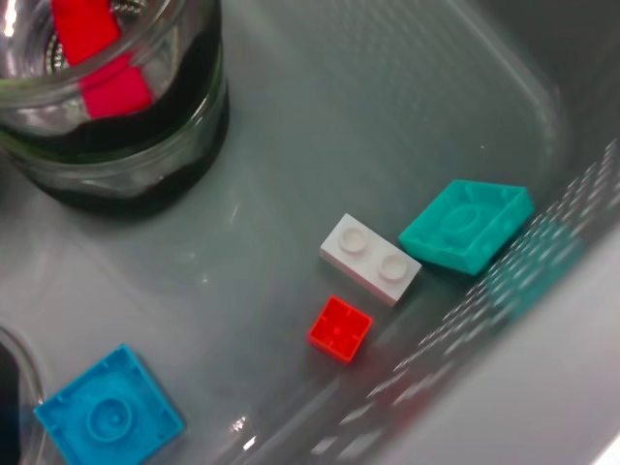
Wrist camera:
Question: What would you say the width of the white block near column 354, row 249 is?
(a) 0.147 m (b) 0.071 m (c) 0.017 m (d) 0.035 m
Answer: c

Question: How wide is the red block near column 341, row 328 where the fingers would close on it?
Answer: 0.016 m.

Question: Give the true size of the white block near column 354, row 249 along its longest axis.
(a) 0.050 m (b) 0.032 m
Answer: b

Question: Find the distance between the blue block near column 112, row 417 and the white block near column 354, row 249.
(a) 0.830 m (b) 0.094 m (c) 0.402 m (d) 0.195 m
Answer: b

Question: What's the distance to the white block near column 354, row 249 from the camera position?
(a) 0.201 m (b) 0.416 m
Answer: a

